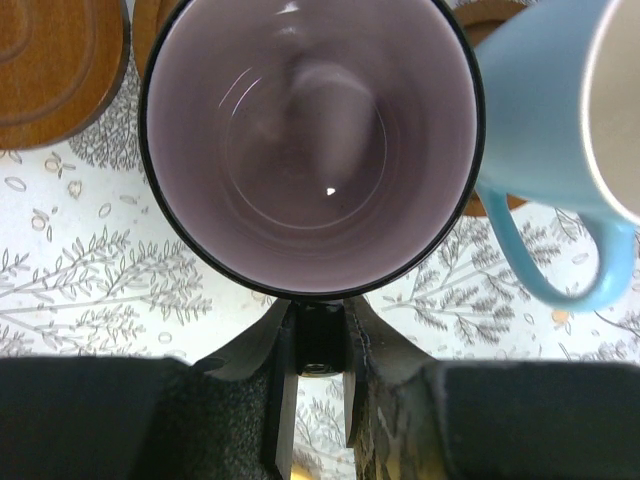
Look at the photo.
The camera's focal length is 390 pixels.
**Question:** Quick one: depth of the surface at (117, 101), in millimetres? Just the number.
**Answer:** 178

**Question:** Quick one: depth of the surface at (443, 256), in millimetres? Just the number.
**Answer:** 231

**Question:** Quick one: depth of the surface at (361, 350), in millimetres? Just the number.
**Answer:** 85

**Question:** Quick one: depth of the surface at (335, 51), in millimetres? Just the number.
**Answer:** 127

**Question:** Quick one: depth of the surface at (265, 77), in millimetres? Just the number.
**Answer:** 131

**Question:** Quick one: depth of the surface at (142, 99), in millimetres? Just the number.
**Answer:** 93

